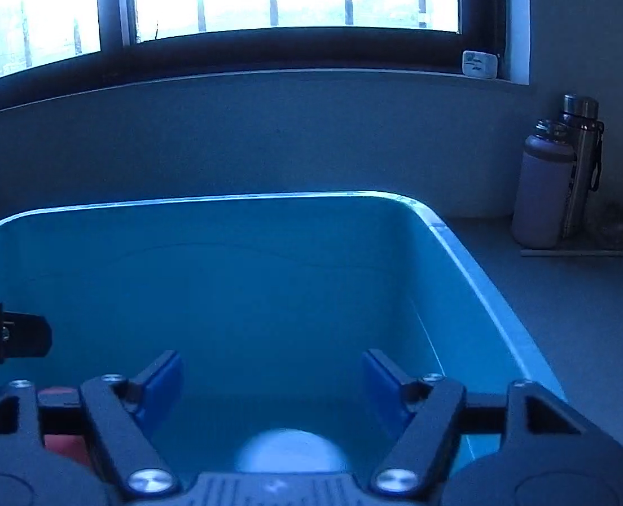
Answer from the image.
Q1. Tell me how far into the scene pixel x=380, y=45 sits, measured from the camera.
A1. 694 mm

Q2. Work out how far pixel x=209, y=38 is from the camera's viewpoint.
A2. 693 mm

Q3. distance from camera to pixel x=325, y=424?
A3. 303 mm

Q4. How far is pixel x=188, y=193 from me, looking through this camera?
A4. 687 mm

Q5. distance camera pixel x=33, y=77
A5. 684 mm

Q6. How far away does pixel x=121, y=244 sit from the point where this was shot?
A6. 274 mm

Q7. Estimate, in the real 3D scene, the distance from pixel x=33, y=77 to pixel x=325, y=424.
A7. 861 mm

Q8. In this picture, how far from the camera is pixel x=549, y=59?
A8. 556 mm

